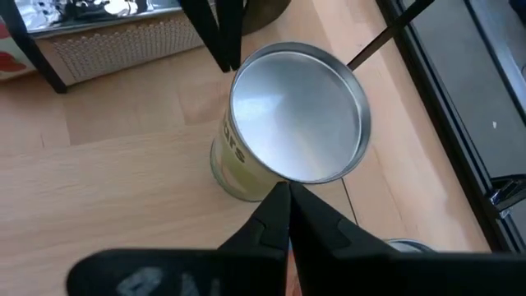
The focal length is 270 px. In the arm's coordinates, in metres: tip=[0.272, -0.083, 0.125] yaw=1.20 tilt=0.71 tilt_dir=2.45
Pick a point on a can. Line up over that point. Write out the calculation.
Can: pixel (294, 132)
Spot straight below the gripper: (233, 214)
Error right in the picture ≈ 0.006 m
Error up in the picture ≈ 0.028 m
Picture right, in the arm's axes = (cos(yaw), sin(yaw)) = (cos(1.20), sin(1.20)) = (0.362, 0.932)
Picture up, in the arm's axes = (-sin(yaw), cos(yaw)) = (-0.932, 0.362)
Move = error right · picture right + error up · picture up = 0.006 · (0.362, 0.932) + 0.028 · (-0.932, 0.362) = (-0.024, 0.016) m
Goal = tip + move = (0.272, -0.083) + (-0.024, 0.016) = (0.248, -0.067) m
Distance to move = √((-0.024)² + 0.016²) = 0.029 m
Lined up to begin with (within 0.02 m)? 0.029 ≥ 0.02, so no
